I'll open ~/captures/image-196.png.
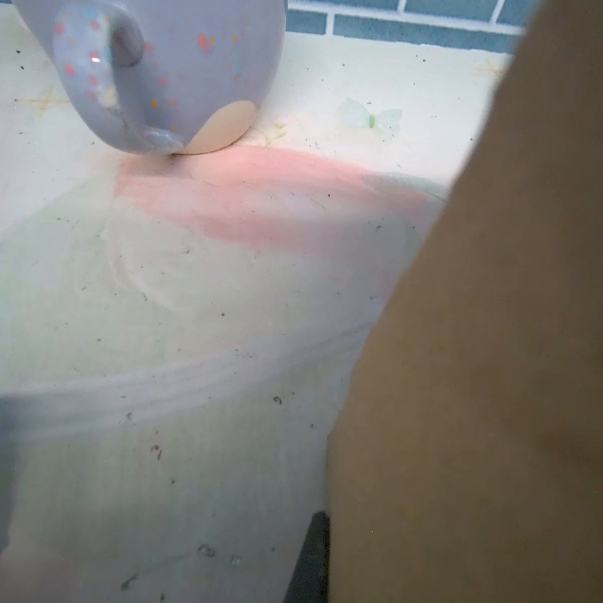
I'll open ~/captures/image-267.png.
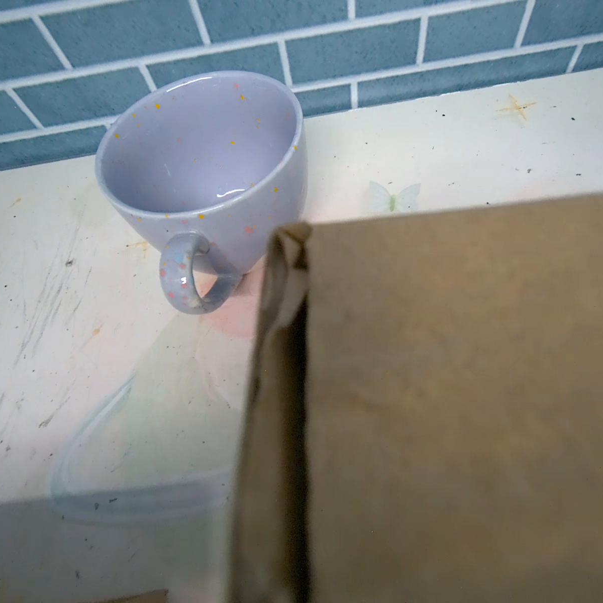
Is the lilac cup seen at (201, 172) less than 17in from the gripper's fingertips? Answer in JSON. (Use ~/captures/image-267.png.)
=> {"estimate": true}
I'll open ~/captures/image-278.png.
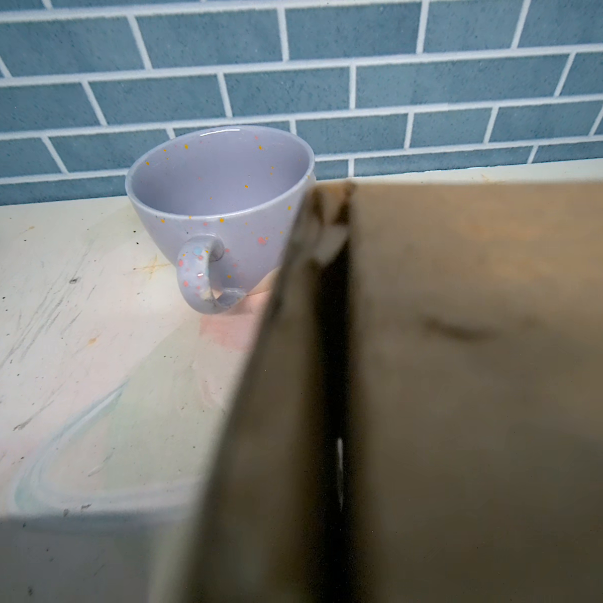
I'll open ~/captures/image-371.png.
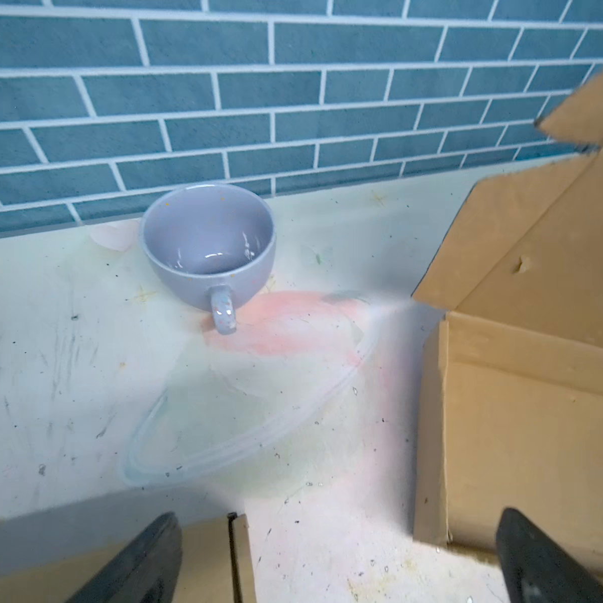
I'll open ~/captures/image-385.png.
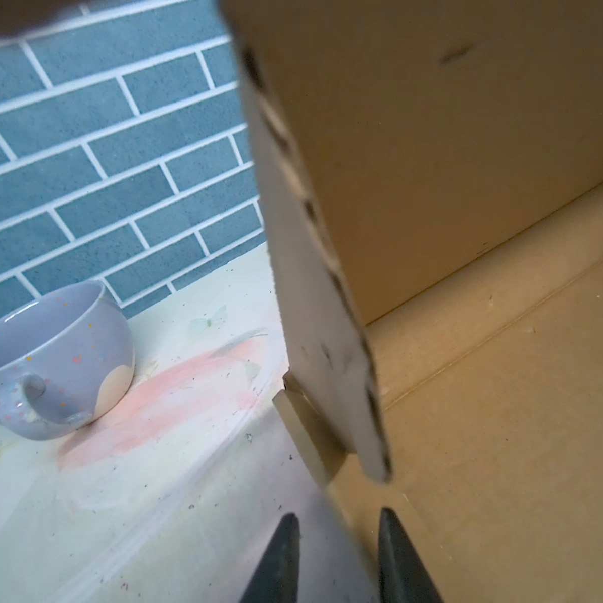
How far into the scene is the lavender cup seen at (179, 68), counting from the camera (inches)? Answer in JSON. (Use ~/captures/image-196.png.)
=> {"estimate_in": 5.3}
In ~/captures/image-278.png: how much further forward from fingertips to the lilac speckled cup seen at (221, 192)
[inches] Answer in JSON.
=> {"estimate_in": 9.2}
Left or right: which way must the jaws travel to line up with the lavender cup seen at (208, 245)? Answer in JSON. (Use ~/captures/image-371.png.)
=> {"estimate": "left"}
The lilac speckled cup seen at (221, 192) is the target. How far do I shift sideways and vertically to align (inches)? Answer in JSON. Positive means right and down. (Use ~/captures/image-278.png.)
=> {"right_in": -3.6, "down_in": -2.2}
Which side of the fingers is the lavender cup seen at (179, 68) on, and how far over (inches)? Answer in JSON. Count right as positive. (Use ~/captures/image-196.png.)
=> {"right_in": -2.4}
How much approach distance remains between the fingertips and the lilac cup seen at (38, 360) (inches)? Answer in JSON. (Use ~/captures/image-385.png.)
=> {"estimate_in": 5.2}
